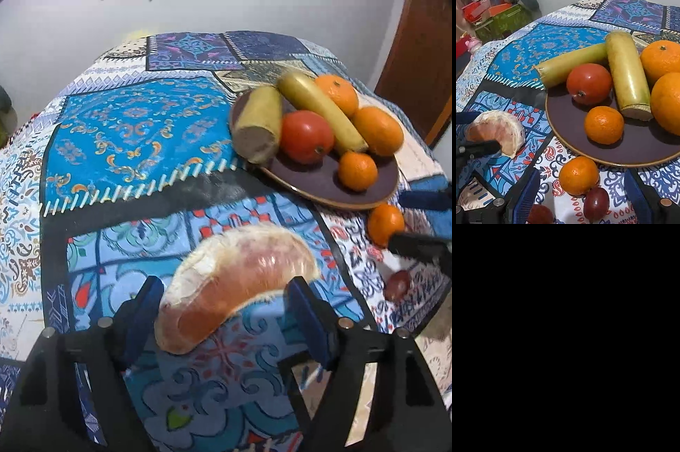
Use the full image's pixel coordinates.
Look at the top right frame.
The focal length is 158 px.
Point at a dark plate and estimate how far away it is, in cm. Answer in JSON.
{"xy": [637, 147], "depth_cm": 14.4}
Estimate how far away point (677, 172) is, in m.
0.127
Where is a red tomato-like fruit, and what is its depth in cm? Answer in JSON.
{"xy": [589, 84], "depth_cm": 15.7}
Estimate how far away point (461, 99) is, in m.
0.273
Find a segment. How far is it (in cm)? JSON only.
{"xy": [496, 131], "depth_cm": 17.6}
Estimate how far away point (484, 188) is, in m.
0.144
